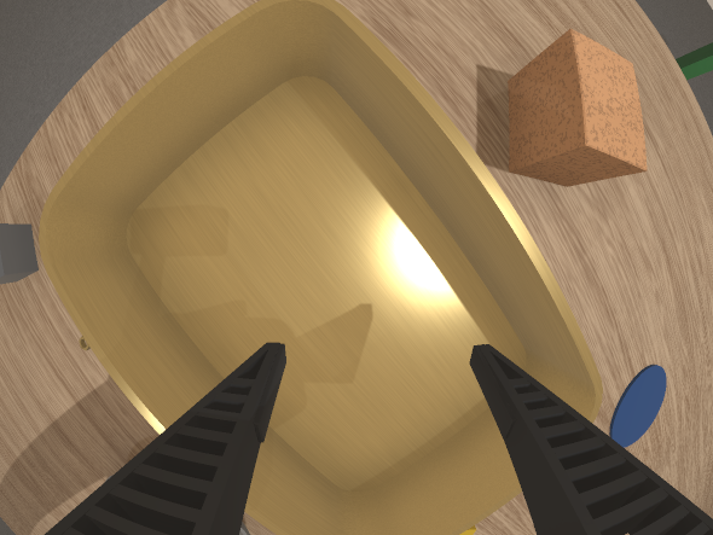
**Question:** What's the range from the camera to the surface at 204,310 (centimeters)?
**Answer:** Along the camera's viewing axis, the surface at 204,310 is 18.2 cm out.

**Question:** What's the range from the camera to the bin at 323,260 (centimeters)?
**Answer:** Along the camera's viewing axis, the bin at 323,260 is 18.5 cm out.

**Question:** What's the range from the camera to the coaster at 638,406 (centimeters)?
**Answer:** Along the camera's viewing axis, the coaster at 638,406 is 21.8 cm out.

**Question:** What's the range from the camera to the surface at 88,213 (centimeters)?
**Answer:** Along the camera's viewing axis, the surface at 88,213 is 13.1 cm out.

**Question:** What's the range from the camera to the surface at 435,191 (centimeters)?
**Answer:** Along the camera's viewing axis, the surface at 435,191 is 16.2 cm out.

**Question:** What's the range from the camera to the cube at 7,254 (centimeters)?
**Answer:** Along the camera's viewing axis, the cube at 7,254 is 13.9 cm out.

